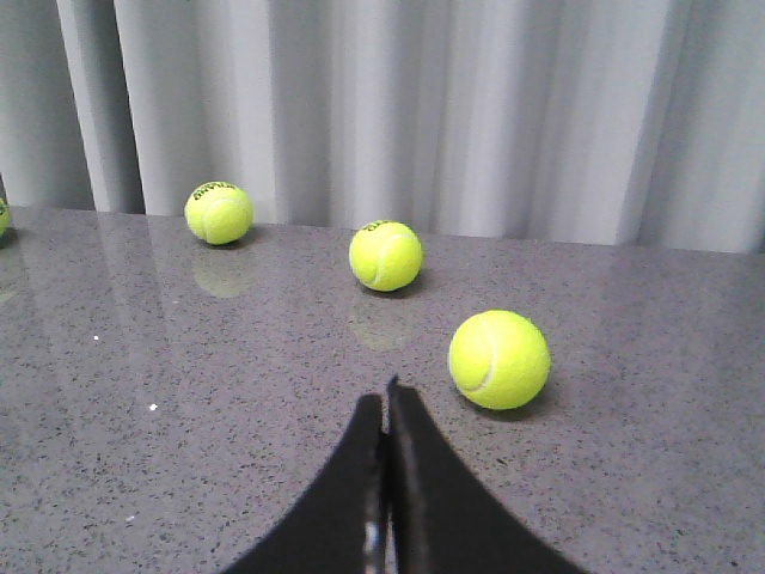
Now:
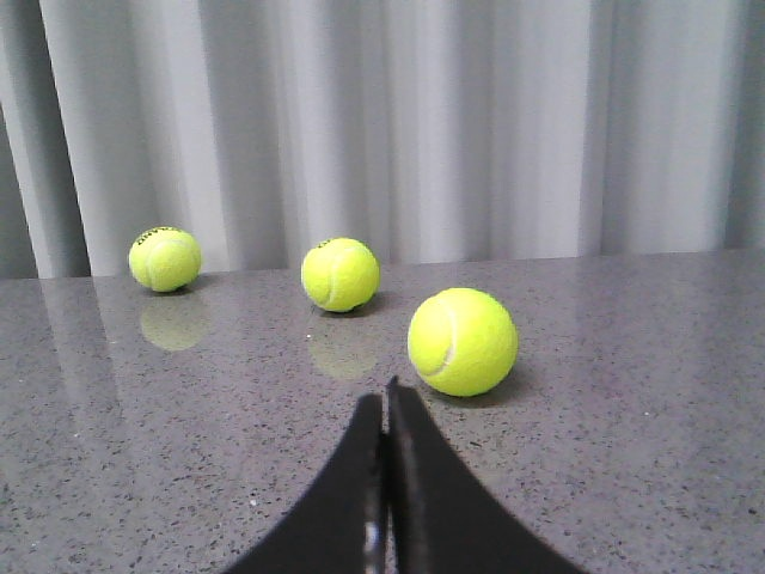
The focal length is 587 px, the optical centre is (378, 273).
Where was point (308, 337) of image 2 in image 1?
[353, 318]
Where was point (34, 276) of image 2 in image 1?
[91, 207]
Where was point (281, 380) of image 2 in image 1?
[329, 367]
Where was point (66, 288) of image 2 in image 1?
[124, 227]
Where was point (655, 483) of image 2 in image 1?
[655, 524]
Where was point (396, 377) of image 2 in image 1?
[433, 376]
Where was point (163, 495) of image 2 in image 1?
[233, 482]
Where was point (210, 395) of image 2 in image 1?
[267, 376]
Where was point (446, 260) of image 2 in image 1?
[485, 234]
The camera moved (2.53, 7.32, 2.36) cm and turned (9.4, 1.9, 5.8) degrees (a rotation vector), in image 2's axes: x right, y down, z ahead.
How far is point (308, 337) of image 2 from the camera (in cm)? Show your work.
Same point in image 1: (353, 318)
Lens distortion: small
With the camera's turn undone = (353, 318) rotated by (-9.4, -1.9, -5.8) degrees = (342, 420)
Parallax in y = 420 - 337 = 83 px
Pixels from centre = 420 - 273 = 147 px
Depth = (focal length * move down - pixels from centre * move ahead) / parallax = (587 * 7.32 - 147 * 2.36) / 83 = (4296.84 - 346.92) / 83 = 3949.92 / 83 = 47.6 cm
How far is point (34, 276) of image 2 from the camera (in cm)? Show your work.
Same point in image 1: (91, 207)
Lens distortion: small
With the camera's turn undone = (91, 207) rotated by (-9.4, -1.9, -5.8) degrees = (66, 334)
Parallax in y = 334 - 276 = 58 px
Pixels from centre = 334 - 273 = 61 px
Depth = (focal length * move down - pixels from centre * move ahead) / parallax = (587 * 7.32 - 61 * 2.36) / 58 = (4296.84 - 143.96) / 58 = 4152.88 / 58 = 71.6 cm
